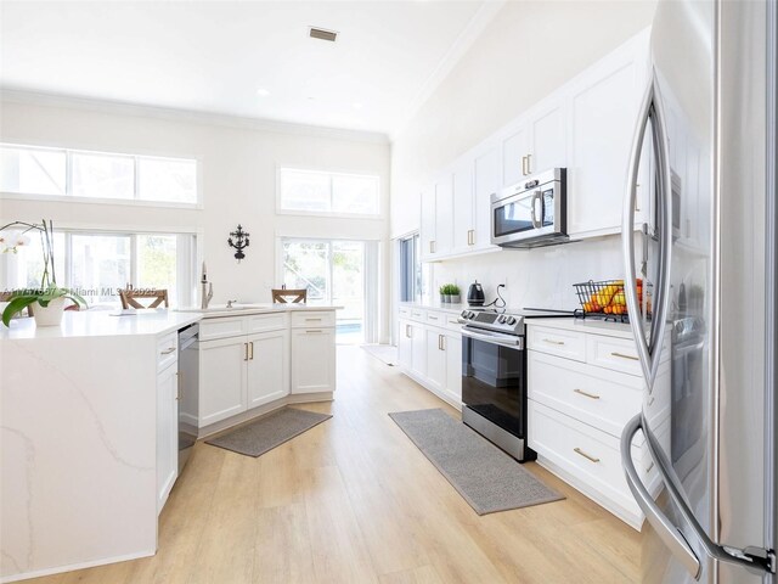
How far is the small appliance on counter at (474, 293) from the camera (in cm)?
387.7
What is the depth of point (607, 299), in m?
2.202
